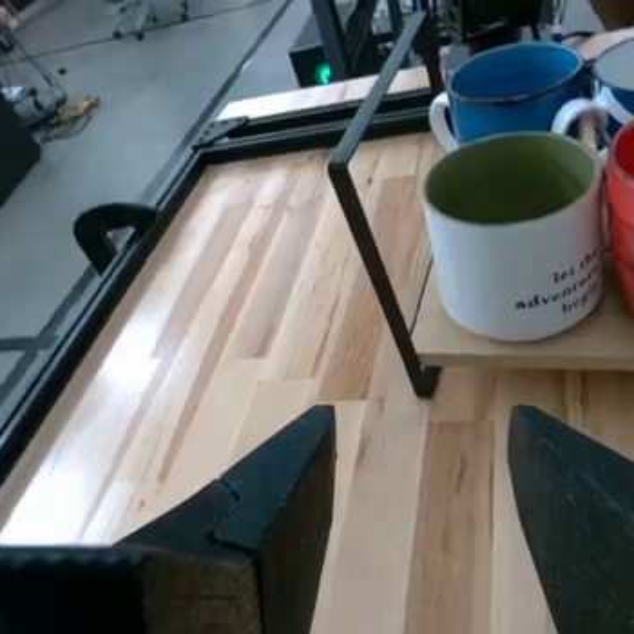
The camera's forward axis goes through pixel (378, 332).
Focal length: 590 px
Prompt: Please report the offset of the blue mug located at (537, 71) from the fingertips as a signed x, y, z triple in mm along the camera axes x right, y down, z forward.
Response: (97, -192, 280)

